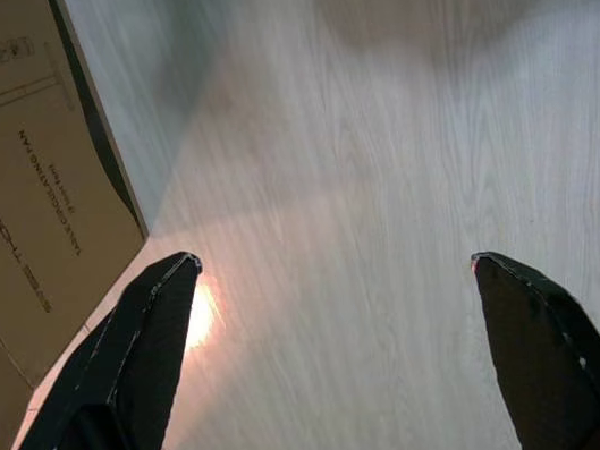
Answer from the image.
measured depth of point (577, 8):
20.5 in
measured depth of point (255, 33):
22.6 in
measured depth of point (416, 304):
29.6 in
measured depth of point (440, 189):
25.7 in
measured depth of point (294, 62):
23.2 in
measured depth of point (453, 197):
25.8 in
